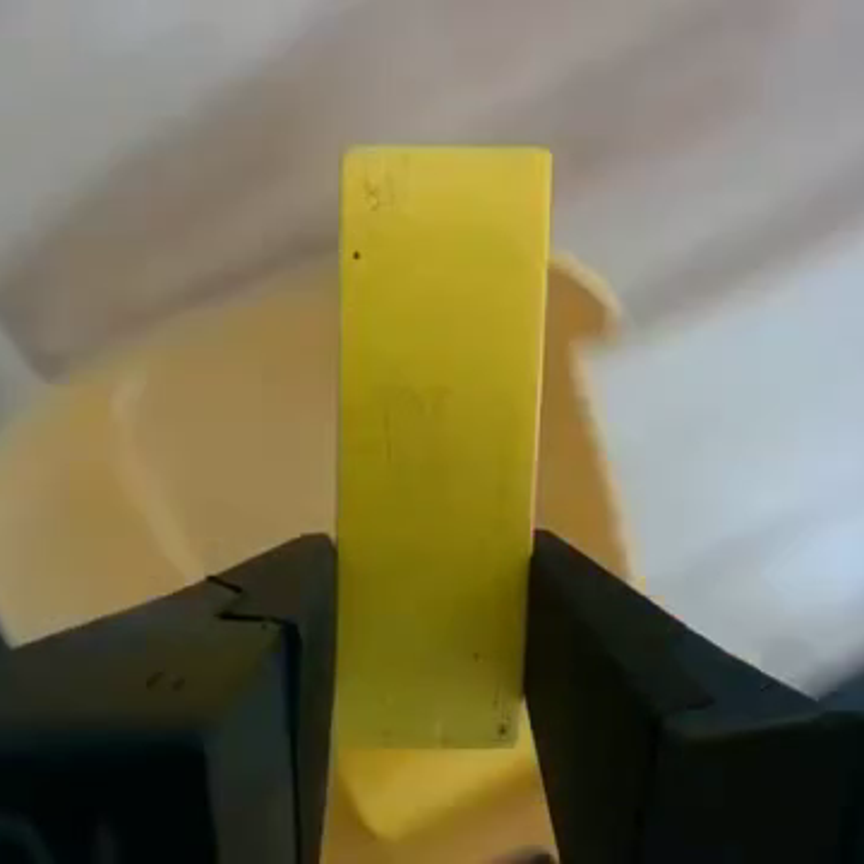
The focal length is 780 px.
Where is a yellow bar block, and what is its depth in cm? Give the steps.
Position in the image: (447, 205)
Edge pixels: (429, 747), (447, 150)
Span in the image = sqrt((447 - 429)^2 + (747 - 150)^2) = 597 px
Physical span: about 7.0 cm
Depth = focal length * physical span / span in the image = 780 * 7.0 / 597 = 9.1 cm
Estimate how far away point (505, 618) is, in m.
0.091
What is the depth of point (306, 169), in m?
0.162
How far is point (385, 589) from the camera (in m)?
0.092
